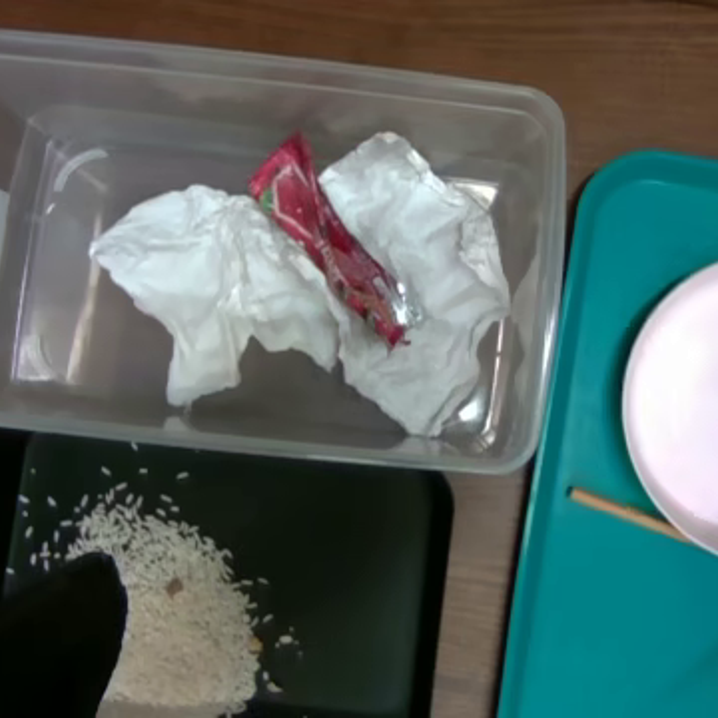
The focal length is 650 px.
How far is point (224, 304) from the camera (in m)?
0.379
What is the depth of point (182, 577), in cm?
38.6
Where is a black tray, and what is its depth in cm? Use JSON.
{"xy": [375, 539], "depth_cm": 39.2}
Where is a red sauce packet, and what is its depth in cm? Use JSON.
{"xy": [328, 228], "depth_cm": 36.3}
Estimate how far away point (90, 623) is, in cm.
8.6
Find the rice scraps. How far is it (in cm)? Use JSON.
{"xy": [166, 597], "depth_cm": 38.4}
